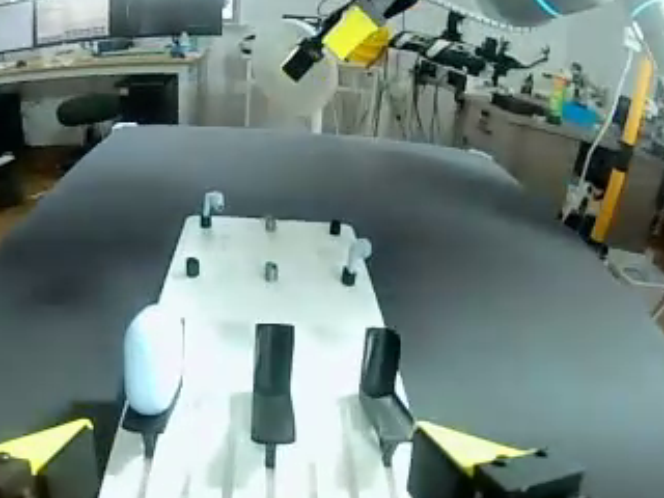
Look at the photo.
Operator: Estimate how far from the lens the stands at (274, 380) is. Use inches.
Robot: 8.5 inches or so.
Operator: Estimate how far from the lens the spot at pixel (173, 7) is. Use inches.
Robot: 80.2 inches or so.
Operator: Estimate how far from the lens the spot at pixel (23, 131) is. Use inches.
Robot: 93.1 inches or so.
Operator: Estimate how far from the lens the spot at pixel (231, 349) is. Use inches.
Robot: 10.1 inches or so.
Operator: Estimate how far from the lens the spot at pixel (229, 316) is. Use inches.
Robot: 11.2 inches or so.
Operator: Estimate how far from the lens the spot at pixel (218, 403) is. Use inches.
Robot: 8.6 inches or so.
